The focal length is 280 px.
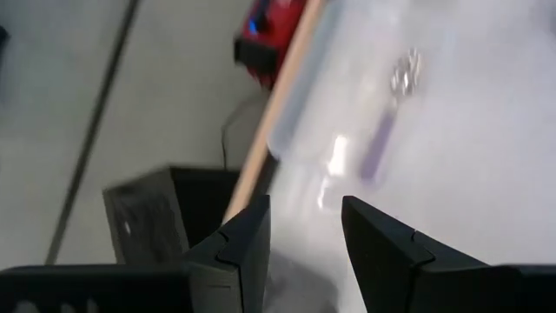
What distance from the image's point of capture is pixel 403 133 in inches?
13.90

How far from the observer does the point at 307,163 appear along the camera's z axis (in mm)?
383

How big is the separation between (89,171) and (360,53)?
5.480ft

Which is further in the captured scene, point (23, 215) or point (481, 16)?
point (23, 215)

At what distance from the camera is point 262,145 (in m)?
0.394

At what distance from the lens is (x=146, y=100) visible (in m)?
1.477

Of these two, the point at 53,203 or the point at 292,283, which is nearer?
the point at 292,283

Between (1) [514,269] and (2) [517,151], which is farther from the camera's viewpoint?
(2) [517,151]

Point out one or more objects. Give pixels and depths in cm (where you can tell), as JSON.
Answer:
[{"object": "dark grey bin", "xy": [142, 216], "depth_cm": 75.6}, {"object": "clear bin", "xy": [365, 103]}]

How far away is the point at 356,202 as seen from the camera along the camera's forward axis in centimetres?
9.9

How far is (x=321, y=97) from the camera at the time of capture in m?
0.384

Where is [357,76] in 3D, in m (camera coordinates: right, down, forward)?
(0.102, -0.109, 0.373)

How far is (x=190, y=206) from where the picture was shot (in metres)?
0.750

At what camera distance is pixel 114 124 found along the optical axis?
60.01 inches

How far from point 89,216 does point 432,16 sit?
1.770 meters

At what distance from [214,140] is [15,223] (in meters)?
1.389

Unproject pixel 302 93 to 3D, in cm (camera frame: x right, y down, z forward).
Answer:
(2.9, -8.7, 37.4)

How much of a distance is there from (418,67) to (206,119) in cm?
115.8
